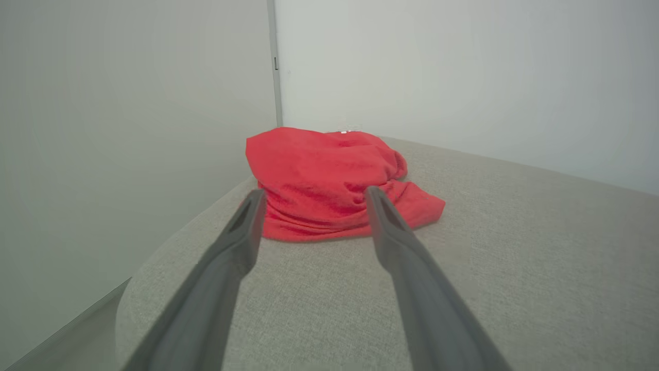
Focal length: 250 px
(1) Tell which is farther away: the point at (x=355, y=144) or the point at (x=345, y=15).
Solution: The point at (x=345, y=15).
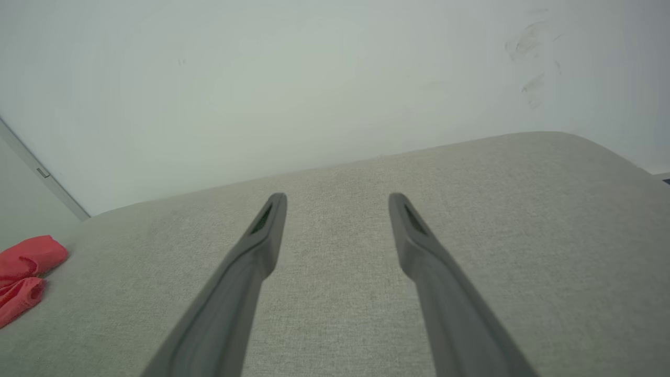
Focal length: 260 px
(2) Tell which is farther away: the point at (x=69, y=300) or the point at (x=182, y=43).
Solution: The point at (x=182, y=43).
